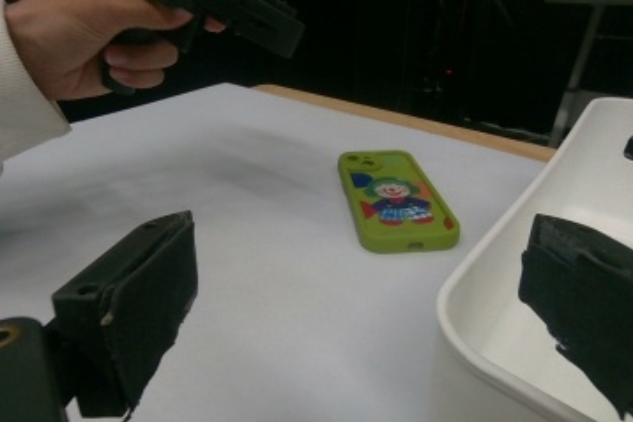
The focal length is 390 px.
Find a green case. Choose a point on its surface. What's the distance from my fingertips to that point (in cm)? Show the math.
Where the fingertips would meet: at (349, 233), depth ~ 11.2 cm
Green case: at (404, 218), depth ~ 30.0 cm
Ahead = object depth - fingertip depth = 30.0 - 11.2 = 18.8 cm
Right of the fingertips ~ 5.7 cm
Down from the fingertips ~ -0.1 cm
Distance = sqrt(ahead**2 + right**2 + down**2) = sqrt(18.8**2 + 5.7**2 + (-0.1)**2) = 19.6 cm
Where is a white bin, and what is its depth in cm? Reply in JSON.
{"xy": [506, 380], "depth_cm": 8.9}
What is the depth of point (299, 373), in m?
0.199
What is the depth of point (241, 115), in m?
0.538
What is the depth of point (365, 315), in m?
0.231
